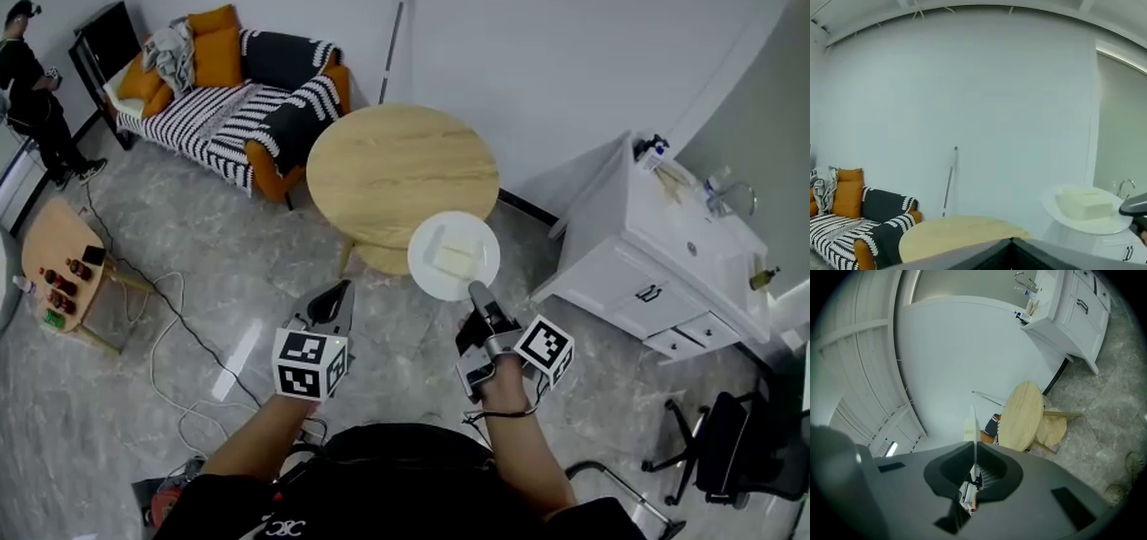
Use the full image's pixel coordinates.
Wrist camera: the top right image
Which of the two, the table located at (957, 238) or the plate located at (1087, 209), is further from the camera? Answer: table
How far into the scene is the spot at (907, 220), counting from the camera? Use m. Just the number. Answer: 0.984
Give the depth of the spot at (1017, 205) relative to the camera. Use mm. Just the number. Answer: 1072
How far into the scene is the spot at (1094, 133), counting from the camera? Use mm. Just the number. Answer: 1042
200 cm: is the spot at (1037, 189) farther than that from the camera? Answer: No
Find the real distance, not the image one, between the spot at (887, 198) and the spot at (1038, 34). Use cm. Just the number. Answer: 213.6
